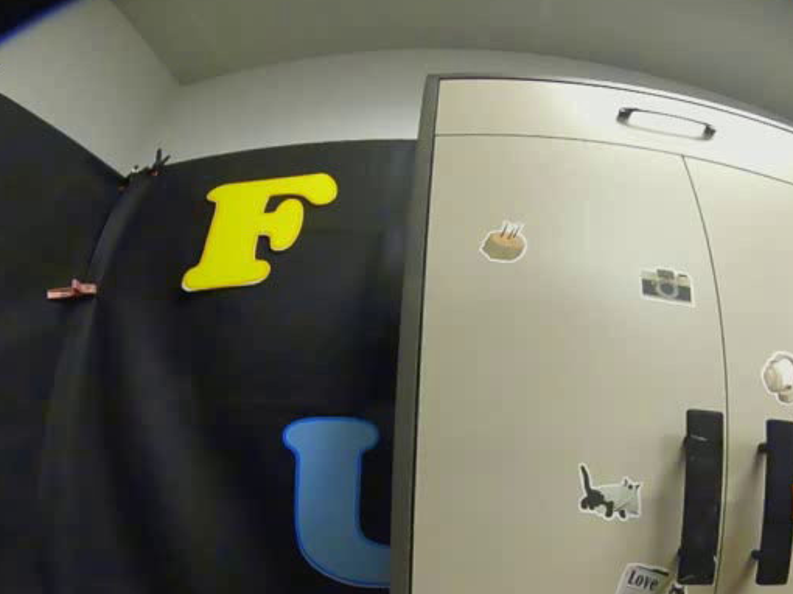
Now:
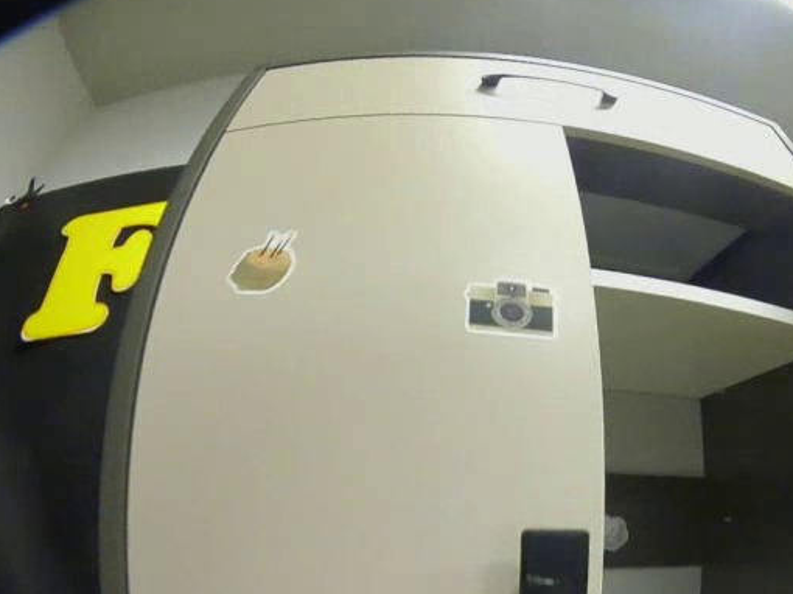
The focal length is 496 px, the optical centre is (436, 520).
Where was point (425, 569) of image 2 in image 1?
[624, 441]
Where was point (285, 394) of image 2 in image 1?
[534, 329]
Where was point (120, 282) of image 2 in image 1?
[278, 242]
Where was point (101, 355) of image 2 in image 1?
[267, 306]
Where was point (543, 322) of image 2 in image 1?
[685, 296]
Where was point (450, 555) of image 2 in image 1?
[638, 433]
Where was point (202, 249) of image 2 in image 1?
[454, 227]
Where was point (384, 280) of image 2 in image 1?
[588, 263]
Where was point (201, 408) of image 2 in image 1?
[475, 334]
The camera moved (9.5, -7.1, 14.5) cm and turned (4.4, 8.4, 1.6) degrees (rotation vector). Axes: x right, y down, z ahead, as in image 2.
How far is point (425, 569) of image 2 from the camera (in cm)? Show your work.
In image 1: (624, 441)
Lens distortion: too large to triangulate
Depth ~ 24.0 cm
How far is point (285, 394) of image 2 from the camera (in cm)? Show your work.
In image 1: (534, 329)
Lens distortion: too large to triangulate
Depth ~ 23.7 cm
